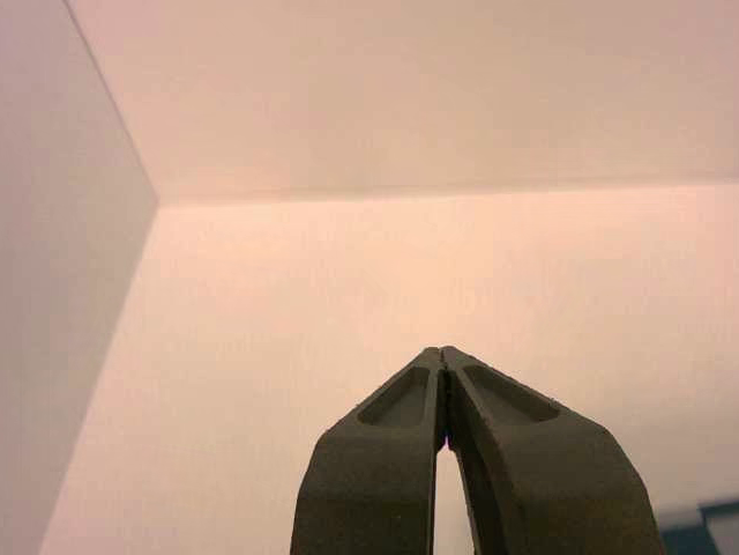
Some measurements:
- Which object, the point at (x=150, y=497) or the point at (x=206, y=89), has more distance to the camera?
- The point at (x=206, y=89)
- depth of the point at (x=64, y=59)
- Approx. 44.7 centimetres
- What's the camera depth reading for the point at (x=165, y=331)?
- Approx. 50.4 centimetres
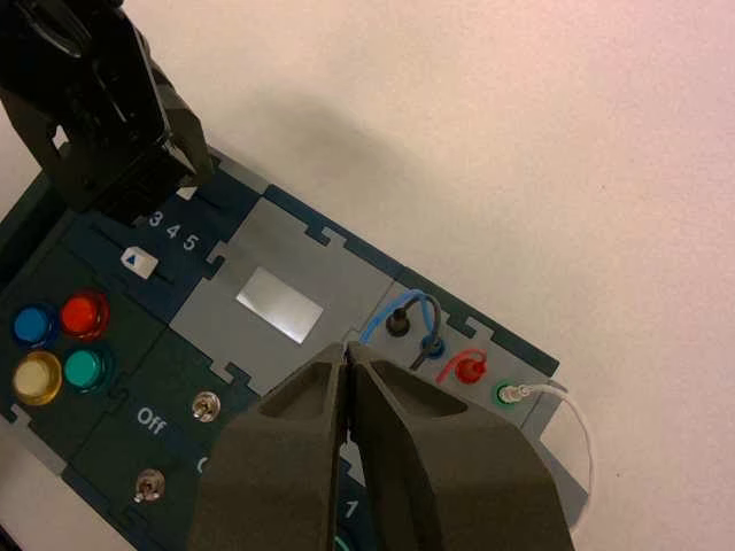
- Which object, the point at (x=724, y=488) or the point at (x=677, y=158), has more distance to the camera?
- The point at (x=677, y=158)
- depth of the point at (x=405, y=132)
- Approx. 40.0 centimetres
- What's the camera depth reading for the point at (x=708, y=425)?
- Approx. 34.2 centimetres
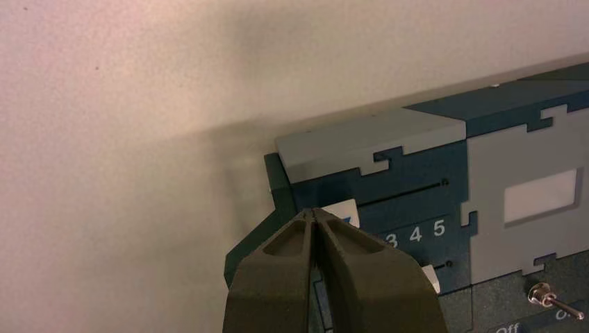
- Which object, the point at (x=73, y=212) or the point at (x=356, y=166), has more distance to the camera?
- The point at (x=73, y=212)
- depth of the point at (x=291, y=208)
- Approx. 15.7 centimetres
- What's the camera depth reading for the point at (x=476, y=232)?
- Approx. 18.1 centimetres
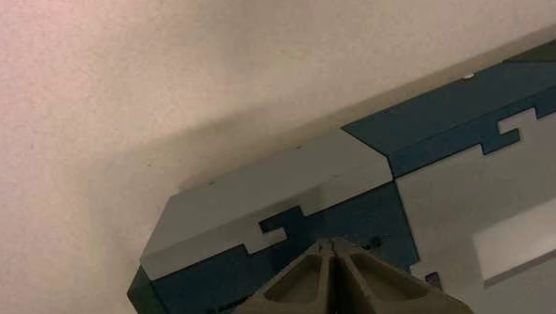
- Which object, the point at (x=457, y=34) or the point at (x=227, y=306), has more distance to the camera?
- The point at (x=457, y=34)
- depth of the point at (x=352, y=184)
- Approx. 15.1 centimetres
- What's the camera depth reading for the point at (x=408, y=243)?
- Approx. 15.8 centimetres
